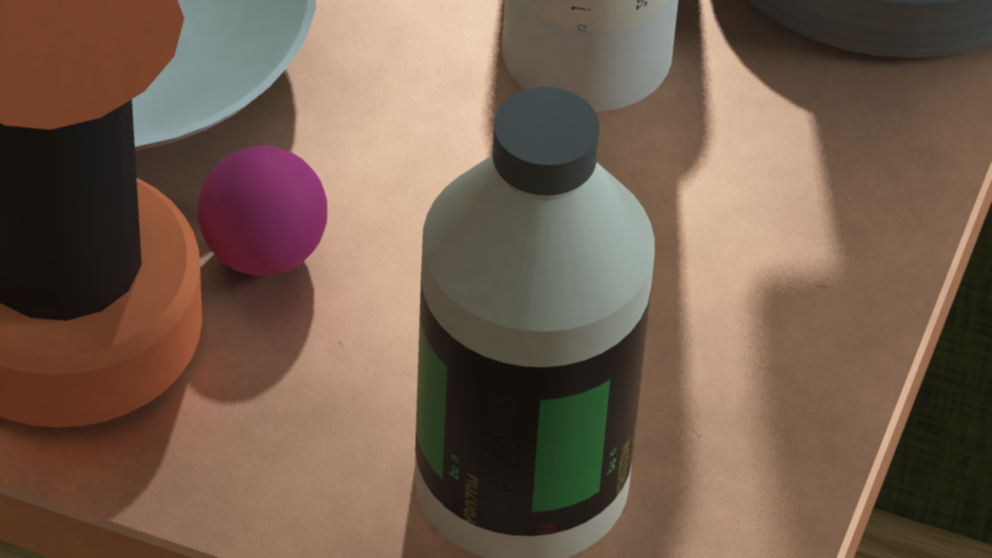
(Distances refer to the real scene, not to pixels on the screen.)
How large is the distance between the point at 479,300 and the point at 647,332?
159 mm

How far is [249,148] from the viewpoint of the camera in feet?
3.873

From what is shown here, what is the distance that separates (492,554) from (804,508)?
0.334ft

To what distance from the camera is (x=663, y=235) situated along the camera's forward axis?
1214 millimetres

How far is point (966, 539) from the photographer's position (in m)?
2.257

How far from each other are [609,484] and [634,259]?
0.314ft

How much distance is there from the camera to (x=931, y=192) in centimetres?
123.1

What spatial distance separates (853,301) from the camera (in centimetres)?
119.8

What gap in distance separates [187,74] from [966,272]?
36.10 inches

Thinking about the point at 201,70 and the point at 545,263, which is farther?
the point at 201,70

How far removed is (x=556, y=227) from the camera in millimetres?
1027

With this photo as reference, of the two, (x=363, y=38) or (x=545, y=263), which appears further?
(x=363, y=38)

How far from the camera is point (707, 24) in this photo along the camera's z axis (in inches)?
50.32

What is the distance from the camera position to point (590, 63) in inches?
48.43

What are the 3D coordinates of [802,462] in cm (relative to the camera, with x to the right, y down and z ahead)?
(9.8, 5.9, 115.4)

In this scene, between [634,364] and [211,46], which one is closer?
[634,364]

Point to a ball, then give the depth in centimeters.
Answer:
(262, 210), 116.4 centimeters

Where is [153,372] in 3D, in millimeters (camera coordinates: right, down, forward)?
(-109, 30, 1146)
